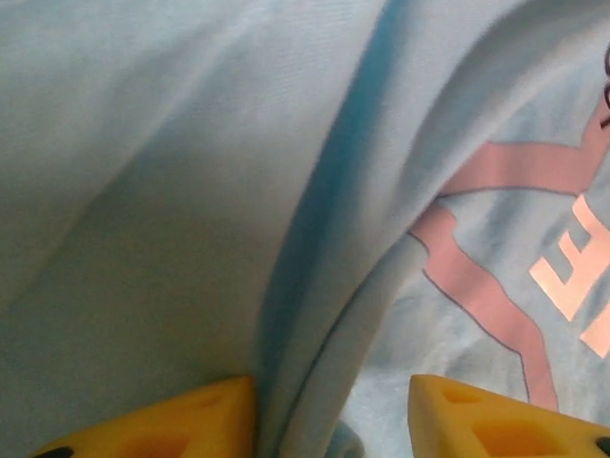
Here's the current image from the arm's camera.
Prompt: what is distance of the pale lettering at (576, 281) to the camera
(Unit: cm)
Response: 13.3

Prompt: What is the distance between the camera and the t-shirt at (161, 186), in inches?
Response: 3.4

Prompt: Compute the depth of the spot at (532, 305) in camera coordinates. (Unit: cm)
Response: 12.6

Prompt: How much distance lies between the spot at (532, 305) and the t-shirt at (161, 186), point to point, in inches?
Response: 4.2

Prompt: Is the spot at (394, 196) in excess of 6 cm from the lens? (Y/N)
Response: Y

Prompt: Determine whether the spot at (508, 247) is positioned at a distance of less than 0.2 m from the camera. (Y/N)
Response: Y

